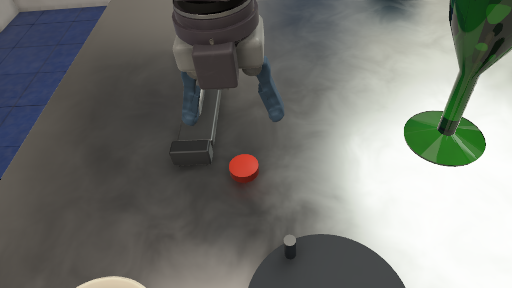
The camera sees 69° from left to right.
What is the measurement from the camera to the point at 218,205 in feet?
1.396

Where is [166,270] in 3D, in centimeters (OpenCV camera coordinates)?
(-9.1, 12.9, 37.7)

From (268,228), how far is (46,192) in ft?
0.928

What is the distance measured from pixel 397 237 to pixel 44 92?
2165mm

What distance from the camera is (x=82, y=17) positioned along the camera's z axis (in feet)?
8.628

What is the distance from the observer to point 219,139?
0.497 m

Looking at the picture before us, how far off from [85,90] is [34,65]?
79.11 inches

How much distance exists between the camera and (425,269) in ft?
1.165

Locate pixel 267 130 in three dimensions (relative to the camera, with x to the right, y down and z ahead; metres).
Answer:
(0.016, -0.018, 0.501)

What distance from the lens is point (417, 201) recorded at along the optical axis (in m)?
0.406

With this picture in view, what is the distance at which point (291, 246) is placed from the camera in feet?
1.135

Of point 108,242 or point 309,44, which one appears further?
point 309,44

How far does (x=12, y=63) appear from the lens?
7.515 ft

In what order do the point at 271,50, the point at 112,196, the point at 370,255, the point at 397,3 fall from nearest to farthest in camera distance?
the point at 370,255 < the point at 112,196 < the point at 271,50 < the point at 397,3

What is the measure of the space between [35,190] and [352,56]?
0.495 meters

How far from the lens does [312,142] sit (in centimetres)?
47.9

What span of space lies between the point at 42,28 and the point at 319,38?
2.575 m

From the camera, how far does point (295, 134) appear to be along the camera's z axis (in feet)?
1.612

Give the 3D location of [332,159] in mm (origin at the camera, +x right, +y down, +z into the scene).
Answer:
(94, 19, 457)

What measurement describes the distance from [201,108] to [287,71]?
0.164 m

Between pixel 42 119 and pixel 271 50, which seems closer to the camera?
pixel 42 119

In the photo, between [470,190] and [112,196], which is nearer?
[470,190]

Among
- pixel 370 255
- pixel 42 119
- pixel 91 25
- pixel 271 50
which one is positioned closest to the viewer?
pixel 370 255
